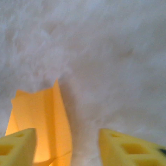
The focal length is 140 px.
Q1. Hey, is the hand aimed at the paper plane located at column 40, row 118 to within about 30 millimetres? Yes or no?
A1. no

Q2. How far does the hand need to go straight ahead to be even with the paper plane located at column 40, row 118 (mm)?
A2. ~86 millimetres

